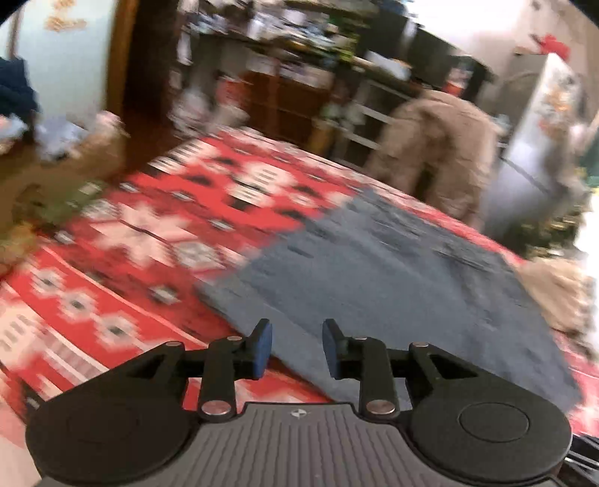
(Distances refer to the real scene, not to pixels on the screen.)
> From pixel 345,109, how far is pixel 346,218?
about 52.8 in
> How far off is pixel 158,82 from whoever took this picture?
about 61.3 in
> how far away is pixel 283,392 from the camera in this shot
about 7.0 in
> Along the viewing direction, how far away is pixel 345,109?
about 55.1 in
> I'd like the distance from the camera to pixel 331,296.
about 9.6 in
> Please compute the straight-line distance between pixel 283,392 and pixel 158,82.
about 87.9 in
